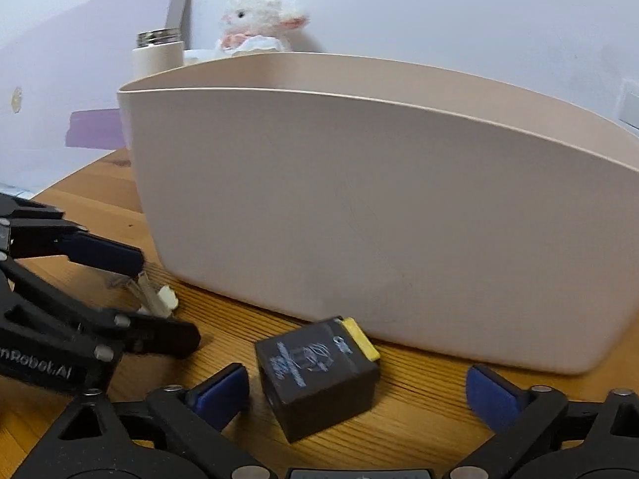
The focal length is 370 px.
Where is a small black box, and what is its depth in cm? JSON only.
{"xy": [319, 371], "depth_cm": 13.5}
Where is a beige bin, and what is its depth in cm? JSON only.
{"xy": [473, 217], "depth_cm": 12.5}
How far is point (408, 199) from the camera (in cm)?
12.6
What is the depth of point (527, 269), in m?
0.134
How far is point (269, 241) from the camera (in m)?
0.157
